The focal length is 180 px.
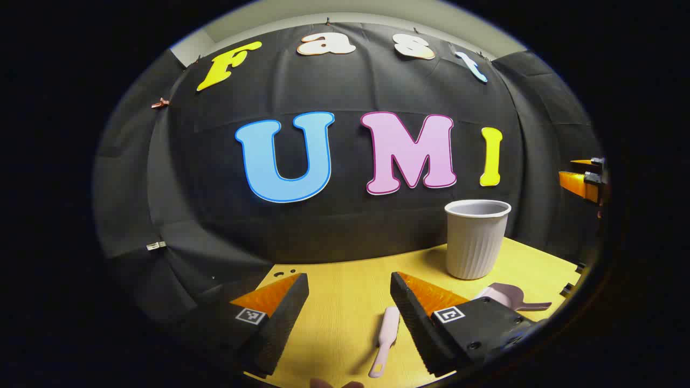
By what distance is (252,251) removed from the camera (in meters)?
0.490

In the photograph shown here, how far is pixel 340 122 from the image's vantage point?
15.99 inches

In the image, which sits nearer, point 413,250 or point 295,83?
point 295,83

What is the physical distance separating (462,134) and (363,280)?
625 mm

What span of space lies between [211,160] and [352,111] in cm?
43.4

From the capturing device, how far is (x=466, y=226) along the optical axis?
324mm

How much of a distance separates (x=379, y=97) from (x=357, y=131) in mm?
135

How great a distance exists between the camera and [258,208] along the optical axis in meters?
0.451

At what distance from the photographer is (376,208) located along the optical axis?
19.40 inches

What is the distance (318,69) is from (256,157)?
331 millimetres

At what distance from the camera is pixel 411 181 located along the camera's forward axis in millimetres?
471

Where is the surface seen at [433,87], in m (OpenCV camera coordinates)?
(0.291, -0.412, 0.392)

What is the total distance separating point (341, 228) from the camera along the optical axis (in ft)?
1.645

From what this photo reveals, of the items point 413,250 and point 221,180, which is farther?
point 413,250

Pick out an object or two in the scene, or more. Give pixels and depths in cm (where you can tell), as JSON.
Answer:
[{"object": "yellow wooden desktop", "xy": [345, 323], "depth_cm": 28.4}, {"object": "small pale pink plastic broom", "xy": [385, 340]}, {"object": "pale pink plastic dustpan", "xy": [509, 297]}]

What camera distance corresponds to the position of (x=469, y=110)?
42.2 cm

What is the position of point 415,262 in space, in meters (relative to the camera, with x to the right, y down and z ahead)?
(0.241, 0.247, 0.515)
